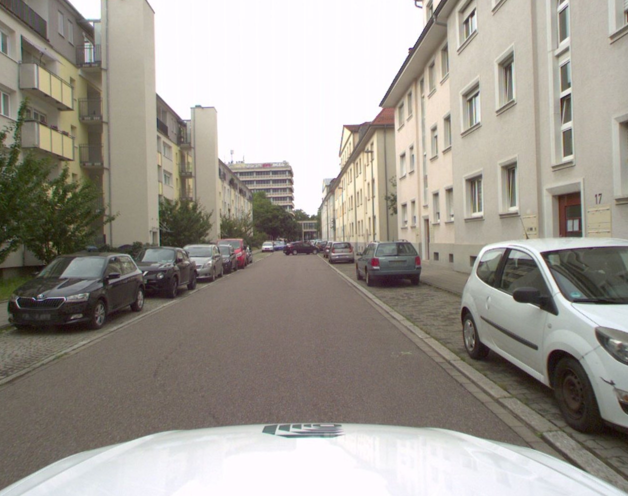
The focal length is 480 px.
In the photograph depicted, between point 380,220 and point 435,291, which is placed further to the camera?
point 380,220

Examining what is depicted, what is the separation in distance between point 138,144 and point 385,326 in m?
24.1

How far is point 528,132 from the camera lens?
1300 cm

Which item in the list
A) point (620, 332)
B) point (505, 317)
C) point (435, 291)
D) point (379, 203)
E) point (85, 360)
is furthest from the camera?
point (379, 203)

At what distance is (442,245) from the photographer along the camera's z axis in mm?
22199

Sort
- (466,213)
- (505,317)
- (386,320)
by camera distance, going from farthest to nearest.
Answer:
1. (466,213)
2. (386,320)
3. (505,317)

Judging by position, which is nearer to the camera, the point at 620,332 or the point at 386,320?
the point at 620,332

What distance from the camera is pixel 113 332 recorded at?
30.2 ft

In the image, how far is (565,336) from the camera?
13.1 feet

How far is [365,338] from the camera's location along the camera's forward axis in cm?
755

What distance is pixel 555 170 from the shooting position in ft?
39.2

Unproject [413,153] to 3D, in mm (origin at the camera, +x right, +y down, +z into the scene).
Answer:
(5482, -5161, 27044)

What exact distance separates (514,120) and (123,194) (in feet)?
73.4

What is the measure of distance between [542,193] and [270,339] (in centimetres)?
871

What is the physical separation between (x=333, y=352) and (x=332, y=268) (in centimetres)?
2023

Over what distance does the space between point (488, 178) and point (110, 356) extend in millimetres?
12787

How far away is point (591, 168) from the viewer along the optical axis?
1033 cm

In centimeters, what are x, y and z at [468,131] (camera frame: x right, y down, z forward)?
(544, -409, 1733)

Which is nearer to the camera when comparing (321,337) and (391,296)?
(321,337)

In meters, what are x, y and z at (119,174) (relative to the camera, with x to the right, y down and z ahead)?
(-11.58, -4.29, 28.31)

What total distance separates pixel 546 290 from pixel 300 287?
1152 cm

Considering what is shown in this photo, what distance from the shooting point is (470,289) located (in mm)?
6192

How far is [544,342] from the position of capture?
4300mm
